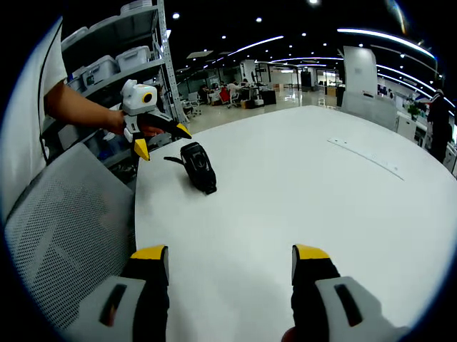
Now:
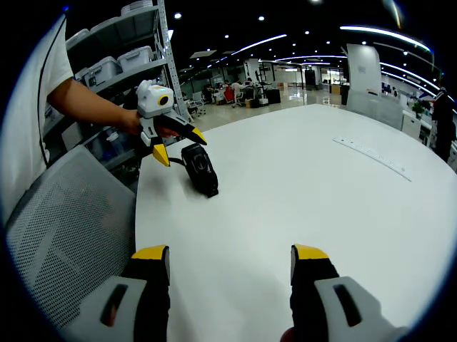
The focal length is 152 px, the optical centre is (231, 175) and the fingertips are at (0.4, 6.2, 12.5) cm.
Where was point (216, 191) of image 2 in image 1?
[214, 189]
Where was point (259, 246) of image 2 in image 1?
[256, 244]
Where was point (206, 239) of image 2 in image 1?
[204, 236]
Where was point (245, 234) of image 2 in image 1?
[243, 230]
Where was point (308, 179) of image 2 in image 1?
[302, 178]
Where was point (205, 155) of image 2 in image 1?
[204, 153]
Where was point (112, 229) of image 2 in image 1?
[111, 226]
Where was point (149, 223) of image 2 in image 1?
[148, 221]
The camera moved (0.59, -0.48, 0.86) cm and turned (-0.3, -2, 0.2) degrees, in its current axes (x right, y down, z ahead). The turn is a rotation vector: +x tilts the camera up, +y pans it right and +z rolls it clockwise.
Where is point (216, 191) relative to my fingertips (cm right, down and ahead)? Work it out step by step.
Match in image 1: (214, 189)
Lens distortion: small
Without the rotation = (214, 189) rotated by (0.3, 2, -0.2) degrees = (219, 188)
Disparity in x = 219 − 216 = 3 px, too small to triangulate
Depth ≈ 28.3 cm
Right of the camera = (x − centre x) × depth / focal length = (216 − 231) × 28.3 / 152 = -2.8 cm
Down from the camera = (y − centre y) × depth / focal length = (191 − 175) × 28.3 / 152 = 3.0 cm
From the fingertips = (right, down, depth) − fingertips = (-2.8, 3.0, 28.3) − (0.4, 6.2, 12.5) = (-3.2, -3.2, 15.8) cm
Would the fingertips close on that exact spot? no
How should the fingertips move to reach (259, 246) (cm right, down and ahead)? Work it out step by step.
Match in image 1: (256, 244)
Lens distortion: small
Without the rotation = (256, 244) rotated by (0.3, 2, -0.2) degrees = (262, 243)
Disparity in x = 262 − 259 = 3 px, too small to triangulate
Depth ≈ 18.4 cm
Right of the camera ≈ 3.8 cm
Down from the camera ≈ 9.5 cm
From the fingertips = (right, down, depth) − fingertips = (3.8, 9.5, 18.4) − (0.4, 6.2, 12.5) = (3.4, 3.3, 5.9) cm
Would the fingertips close on that exact spot? no
